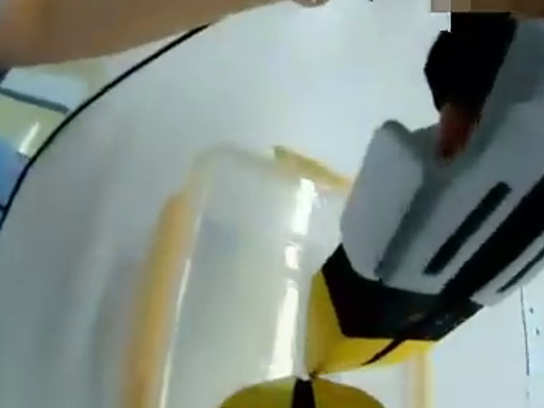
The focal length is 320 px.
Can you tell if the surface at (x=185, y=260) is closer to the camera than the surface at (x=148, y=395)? no
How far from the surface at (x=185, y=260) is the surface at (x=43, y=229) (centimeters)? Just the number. 10.3
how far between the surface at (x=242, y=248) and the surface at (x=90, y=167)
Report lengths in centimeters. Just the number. 13.1
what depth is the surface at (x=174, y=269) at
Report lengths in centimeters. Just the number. 19.9
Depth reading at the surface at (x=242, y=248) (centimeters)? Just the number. 22.7
